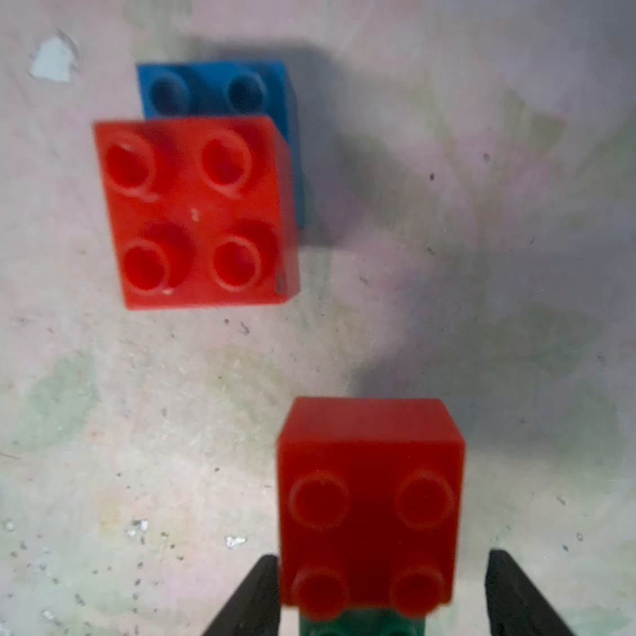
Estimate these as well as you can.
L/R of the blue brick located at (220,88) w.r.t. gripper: left
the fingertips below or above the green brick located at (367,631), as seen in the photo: above
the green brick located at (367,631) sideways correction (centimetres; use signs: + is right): -0.2
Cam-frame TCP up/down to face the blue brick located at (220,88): up
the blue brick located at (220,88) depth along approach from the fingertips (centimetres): 3.3
